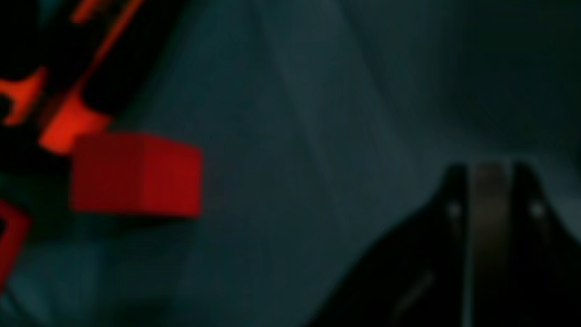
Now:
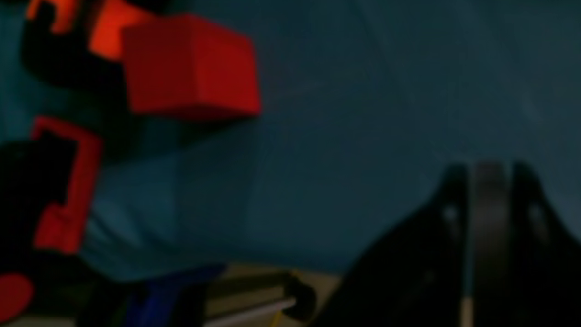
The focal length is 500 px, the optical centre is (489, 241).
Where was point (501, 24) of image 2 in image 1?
[423, 172]
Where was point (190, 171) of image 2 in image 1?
[118, 260]
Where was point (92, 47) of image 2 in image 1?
[43, 141]
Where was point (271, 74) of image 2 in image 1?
[213, 184]
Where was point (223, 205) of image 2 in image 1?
[145, 295]
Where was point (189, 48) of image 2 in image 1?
[139, 161]
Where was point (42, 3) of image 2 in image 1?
[0, 96]
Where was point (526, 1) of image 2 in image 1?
[445, 157]
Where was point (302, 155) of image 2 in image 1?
[231, 259]
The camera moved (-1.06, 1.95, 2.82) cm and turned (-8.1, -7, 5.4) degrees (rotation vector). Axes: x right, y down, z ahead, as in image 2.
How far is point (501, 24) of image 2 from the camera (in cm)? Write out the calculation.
Match in image 1: (423, 172)
Lens distortion: small
Corrected for the turn = (423, 172) rotated by (8.1, 7, -5.4) degrees = (474, 103)
Parallax in y = 103 − 24 = 79 px
Pixels from centre = 103 − 241 = -138 px
Depth = (focal length × move down − pixels from centre × move ahead) ÷ parallax = (500 × 1.95 − (-138) × 2.82) ÷ 79 = (975 − (-389.16)) ÷ 79 = 1364.16 ÷ 79 = 17.3 cm
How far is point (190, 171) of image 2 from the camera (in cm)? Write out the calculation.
Match in image 1: (118, 260)
Lens distortion: small
Corrected for the turn = (118, 260) rotated by (8.1, 7, -5.4) degrees = (205, 220)
Parallax in y = 220 − 171 = 49 px
Pixels from centre = 220 − 241 = -21 px
Depth = (focal length × move down − pixels from centre × move ahead) ÷ parallax = (500 × 1.95 − (-21) × 2.82) ÷ 49 = (975 − (-59.22)) ÷ 49 = 1034.22 ÷ 49 = 21.1 cm
